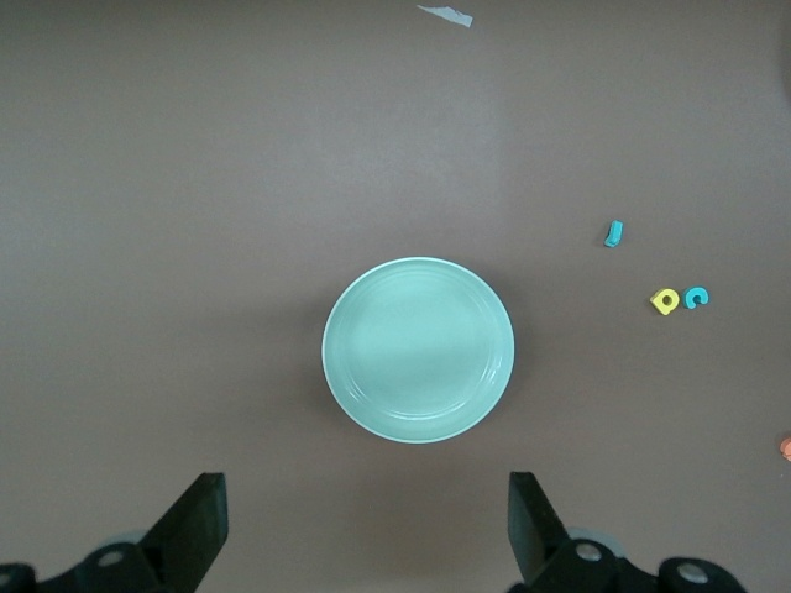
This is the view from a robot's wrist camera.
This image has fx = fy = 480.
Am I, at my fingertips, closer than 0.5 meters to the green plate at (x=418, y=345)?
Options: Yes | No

Yes

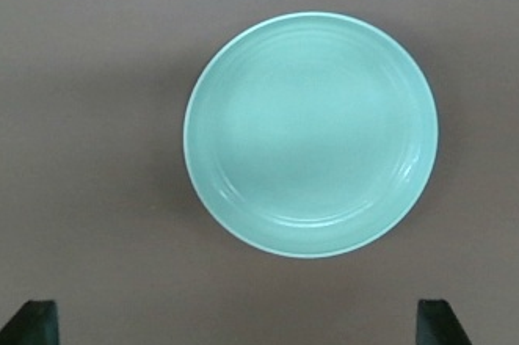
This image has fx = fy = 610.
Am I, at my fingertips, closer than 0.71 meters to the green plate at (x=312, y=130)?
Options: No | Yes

Yes

